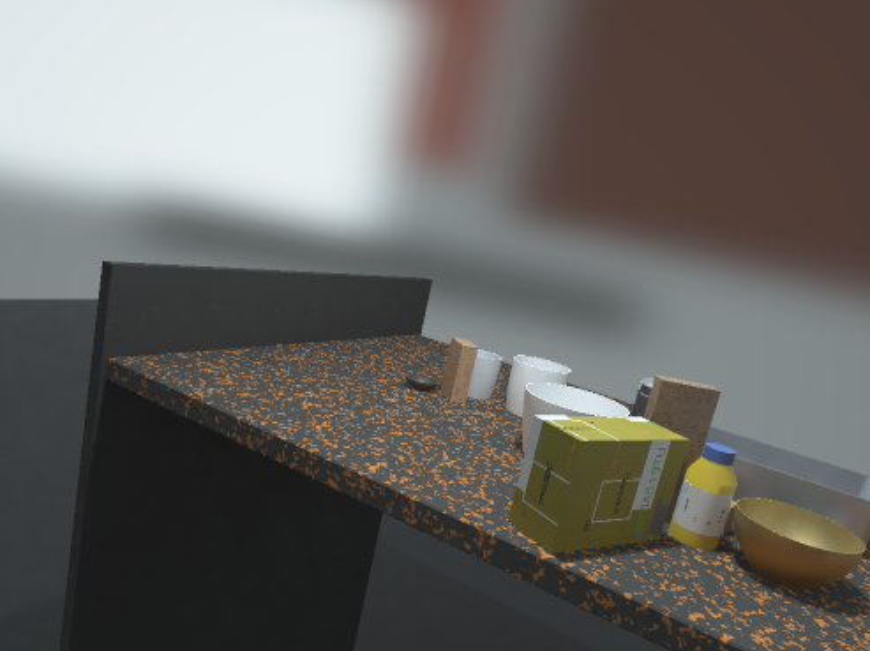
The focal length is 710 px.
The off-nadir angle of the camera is 81 deg.
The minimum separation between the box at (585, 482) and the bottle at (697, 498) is 2.5 cm.
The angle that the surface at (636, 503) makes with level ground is 90 deg.
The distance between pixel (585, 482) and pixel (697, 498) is 15.9 cm.
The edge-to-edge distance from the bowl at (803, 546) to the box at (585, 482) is 6.2 cm.
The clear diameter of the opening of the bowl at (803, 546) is 11.3 cm.
